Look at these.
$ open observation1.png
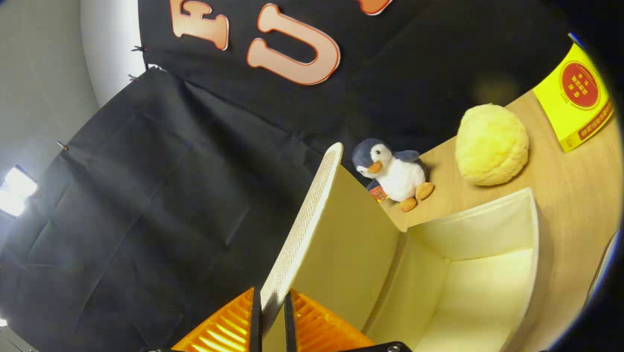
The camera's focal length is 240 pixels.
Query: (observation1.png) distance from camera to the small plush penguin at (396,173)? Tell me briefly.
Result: Maybe 58.8 centimeters.
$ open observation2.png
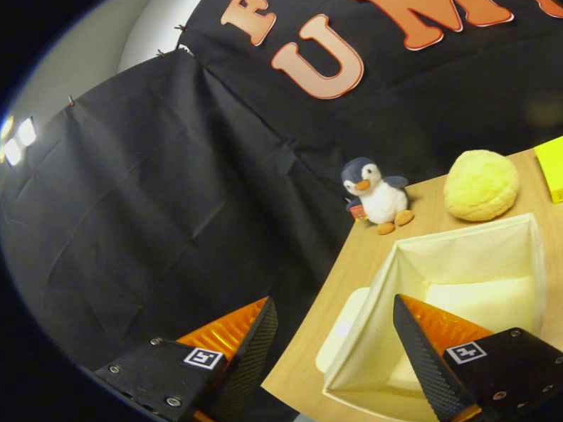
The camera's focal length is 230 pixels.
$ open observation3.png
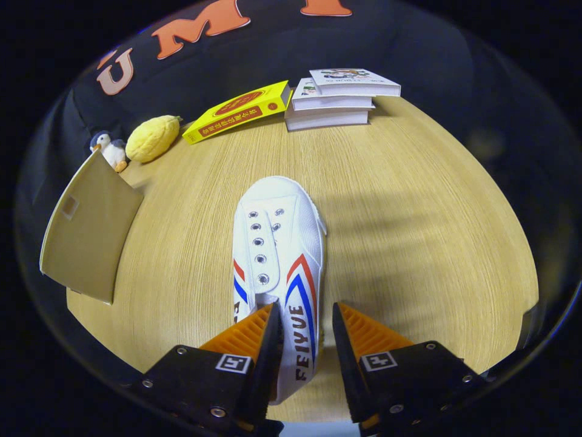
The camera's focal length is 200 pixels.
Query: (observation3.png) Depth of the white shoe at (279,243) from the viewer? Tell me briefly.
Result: 16.0 centimeters from the camera.
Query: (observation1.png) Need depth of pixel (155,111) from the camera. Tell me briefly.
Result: Maybe 89.8 centimeters.
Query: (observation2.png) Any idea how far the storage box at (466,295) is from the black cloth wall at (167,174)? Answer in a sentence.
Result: I get 93.2 centimeters.
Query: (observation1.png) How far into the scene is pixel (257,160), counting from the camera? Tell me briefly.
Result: About 100.3 centimeters from the camera.
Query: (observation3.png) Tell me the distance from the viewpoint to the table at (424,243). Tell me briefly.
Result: Approximately 16.9 centimeters.
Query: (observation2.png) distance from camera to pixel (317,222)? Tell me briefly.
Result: Close to 108.0 centimeters.
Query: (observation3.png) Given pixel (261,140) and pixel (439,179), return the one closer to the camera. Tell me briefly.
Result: Pixel (439,179), by the look of it.
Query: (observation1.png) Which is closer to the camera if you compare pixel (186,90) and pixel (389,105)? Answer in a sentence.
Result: I'd say pixel (389,105).
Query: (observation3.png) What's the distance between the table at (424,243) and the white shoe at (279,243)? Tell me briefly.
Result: Around 14.6 centimeters, point to point.
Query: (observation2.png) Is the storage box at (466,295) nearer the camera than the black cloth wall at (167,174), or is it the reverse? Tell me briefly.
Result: Closer: the storage box
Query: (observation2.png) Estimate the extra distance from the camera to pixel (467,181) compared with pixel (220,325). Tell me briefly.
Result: About 20.6 centimeters further away.
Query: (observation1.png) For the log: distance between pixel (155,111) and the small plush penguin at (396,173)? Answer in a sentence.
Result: It's about 101.1 centimeters.
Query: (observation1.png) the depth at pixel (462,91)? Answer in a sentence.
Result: Pixel (462,91) sits about 55.2 centimeters away.
